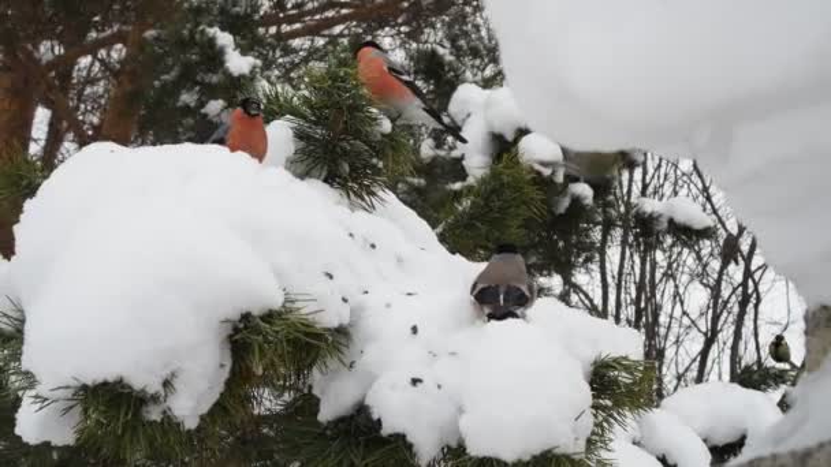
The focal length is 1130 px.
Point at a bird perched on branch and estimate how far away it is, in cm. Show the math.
Position in the image: (397, 90)
Endpoints: (356, 51), (465, 142)
Apparent size = √((465 − 356)² + (142 − 51)²) = 142 px
True size ≈ 16.1 cm
Depth = focal length × true size ÷ apparent size = 1130 × 16.1 ÷ 142 = 128.1 cm
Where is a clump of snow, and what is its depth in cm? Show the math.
Position in the image: (723, 411)
Endpoints: (660, 404), (781, 417)
Apparent size = √((781 − 660)² + (417 − 404)²) = 122 px
True size ≈ 17.3 cm
Depth = focal length × true size ÷ apparent size = 1130 × 17.3 ÷ 122 = 160.2 cm
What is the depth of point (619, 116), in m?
0.598
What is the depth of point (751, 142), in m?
0.586
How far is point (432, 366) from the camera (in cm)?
86.5
